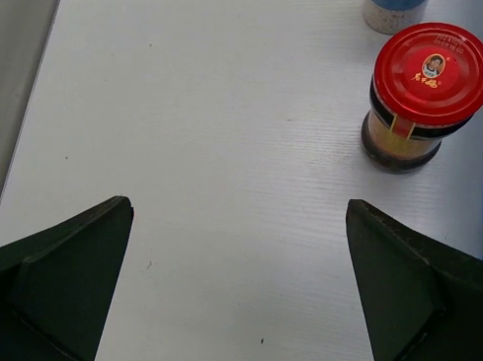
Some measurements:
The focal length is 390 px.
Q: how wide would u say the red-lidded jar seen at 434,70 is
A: 6.2 centimeters
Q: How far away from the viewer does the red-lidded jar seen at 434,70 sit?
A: 22.4 centimeters
